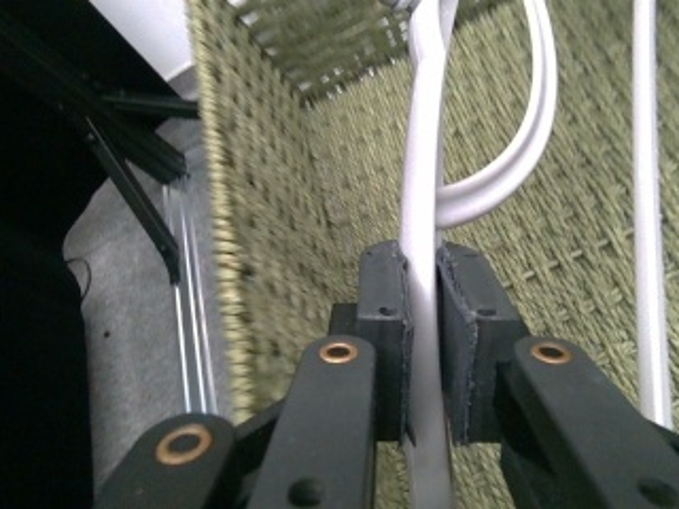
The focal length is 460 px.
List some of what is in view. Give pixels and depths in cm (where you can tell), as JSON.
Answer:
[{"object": "hanger", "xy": [425, 223]}, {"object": "looped hook", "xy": [510, 160], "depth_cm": 10.8}]

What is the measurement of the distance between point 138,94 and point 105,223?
45.0 cm

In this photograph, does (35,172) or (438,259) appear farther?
(35,172)

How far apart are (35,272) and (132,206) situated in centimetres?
25.4

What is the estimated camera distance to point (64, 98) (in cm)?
103.6

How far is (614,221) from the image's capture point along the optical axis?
20.8cm

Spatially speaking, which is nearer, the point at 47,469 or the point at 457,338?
the point at 457,338

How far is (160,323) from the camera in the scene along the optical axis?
3.839ft

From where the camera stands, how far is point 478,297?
80 mm

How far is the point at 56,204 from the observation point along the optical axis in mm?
1200

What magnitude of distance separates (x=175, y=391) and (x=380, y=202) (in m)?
0.954

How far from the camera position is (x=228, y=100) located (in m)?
0.199

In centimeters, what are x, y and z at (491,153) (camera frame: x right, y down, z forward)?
(8.4, -5.6, 24.9)

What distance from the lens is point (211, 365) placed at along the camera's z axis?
1052 mm

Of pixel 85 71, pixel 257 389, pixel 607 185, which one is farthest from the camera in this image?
pixel 85 71

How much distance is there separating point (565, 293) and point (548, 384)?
0.531 ft

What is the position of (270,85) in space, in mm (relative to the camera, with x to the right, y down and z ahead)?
(-40, -100, 277)

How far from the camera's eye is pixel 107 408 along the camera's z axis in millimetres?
1134
